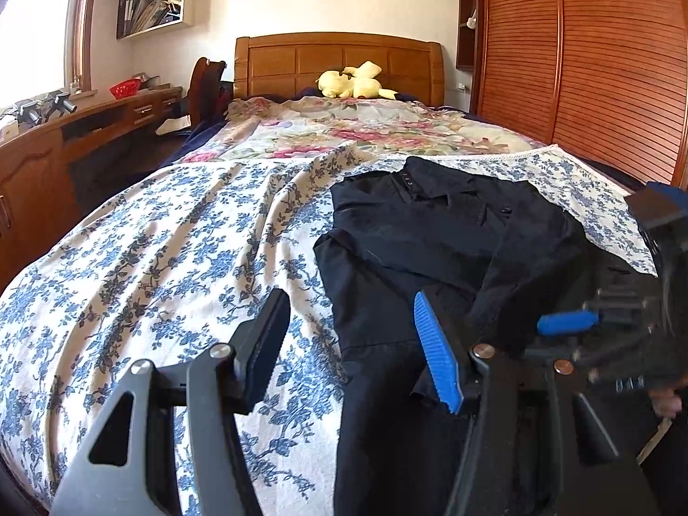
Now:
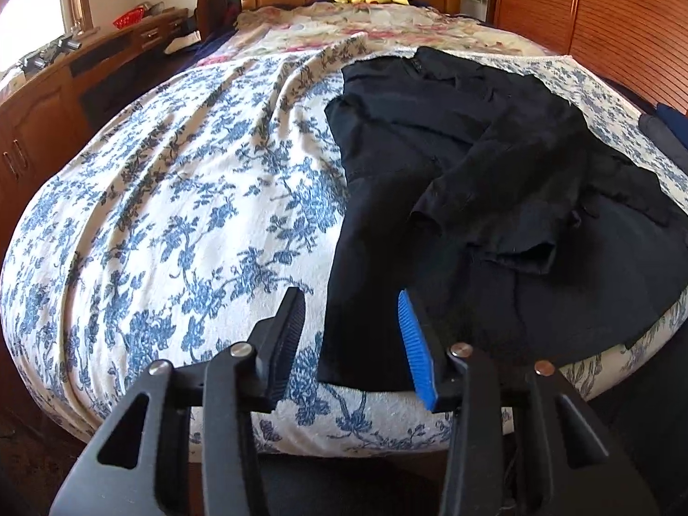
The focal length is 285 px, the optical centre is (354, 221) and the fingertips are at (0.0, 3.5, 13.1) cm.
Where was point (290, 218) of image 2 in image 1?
[282, 397]
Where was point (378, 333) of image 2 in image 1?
out of view
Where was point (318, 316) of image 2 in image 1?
[322, 509]
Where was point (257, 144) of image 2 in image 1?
[242, 290]
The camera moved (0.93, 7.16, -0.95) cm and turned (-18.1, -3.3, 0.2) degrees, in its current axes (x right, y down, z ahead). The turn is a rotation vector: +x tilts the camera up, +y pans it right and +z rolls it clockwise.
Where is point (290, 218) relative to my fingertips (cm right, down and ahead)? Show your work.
In image 1: (282, 397)
Lens distortion: too large to triangulate
Depth by eye ≈ 22.2 cm
Right of the camera = (x − centre x) × depth ÷ focal length = (290 − 354) × 22.2 ÷ 285 = -5.0 cm
Down from the camera = (y − centre y) × depth ÷ focal length = (218 − 221) × 22.2 ÷ 285 = -0.2 cm
From the fingertips = (right, down, depth) − fingertips = (-5.0, -0.2, 22.2) − (0.0, 3.5, 13.1) = (-5.0, -3.7, 9.1) cm
Between the fingers? no
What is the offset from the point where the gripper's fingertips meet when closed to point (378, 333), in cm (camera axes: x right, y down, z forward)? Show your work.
In image 1: out of view, so can't triangulate
Depth by eye ≈ 12.8 cm
Right of the camera ≈ 1.2 cm
Down from the camera ≈ 5.3 cm
From the fingertips = (right, down, depth) − fingertips = (1.2, 5.3, 12.8) − (0.0, 3.5, 13.1) = (1.2, 1.8, -0.3) cm
Between the fingers? maybe
